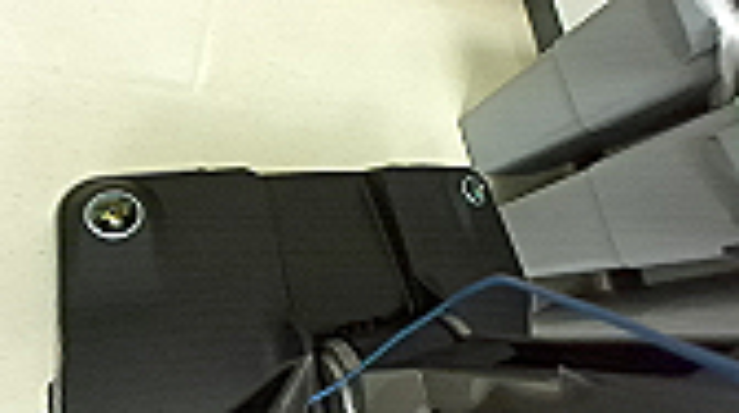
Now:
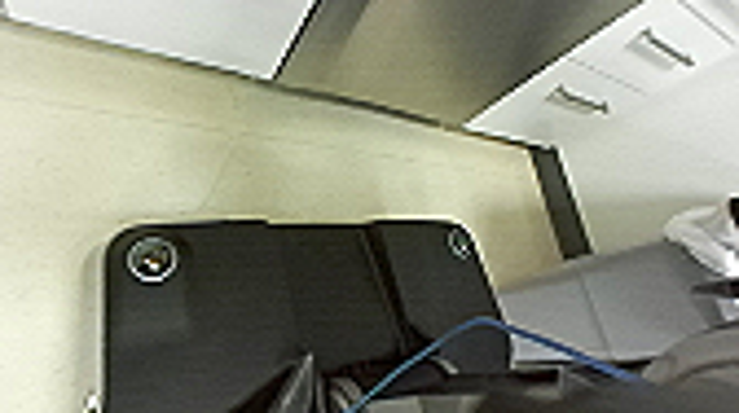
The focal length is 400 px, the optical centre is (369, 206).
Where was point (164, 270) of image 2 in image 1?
[129, 225]
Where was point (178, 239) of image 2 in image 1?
[144, 191]
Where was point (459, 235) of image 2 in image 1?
[473, 181]
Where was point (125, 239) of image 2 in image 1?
[82, 192]
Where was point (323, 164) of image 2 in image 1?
[324, 109]
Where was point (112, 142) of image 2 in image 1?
[85, 90]
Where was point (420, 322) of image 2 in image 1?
[429, 279]
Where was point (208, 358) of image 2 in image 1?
[184, 322]
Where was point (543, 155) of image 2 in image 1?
hidden
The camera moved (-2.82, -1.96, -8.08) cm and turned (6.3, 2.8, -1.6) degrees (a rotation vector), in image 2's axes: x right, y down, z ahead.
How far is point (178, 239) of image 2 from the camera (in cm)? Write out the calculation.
In image 1: (144, 191)
Lens distortion: small
Without the rotation = (144, 191) rotated by (-6.3, -2.8, 1.6) degrees = (117, 228)
Disparity in x = 117 - 178 = -61 px
Pixels from centre = 117 - 369 = -252 px
Depth = (focal length * move right - pixels from centre * move ahead) / disparity = (400 * (-2.82) - (-252) * (-8.08)) / (-61) = (-1128 - 2036.16) / (-61) = -3164.16 / (-61) = 51.9 cm
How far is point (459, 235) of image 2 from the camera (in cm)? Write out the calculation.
In image 1: (473, 181)
Lens distortion: small
Without the rotation = (473, 181) rotated by (-6.3, -2.8, 1.6) degrees = (452, 228)
Disparity in x = 452 - 459 = -7 px, too small to triangulate
Estimated depth ≈ 79.6 cm
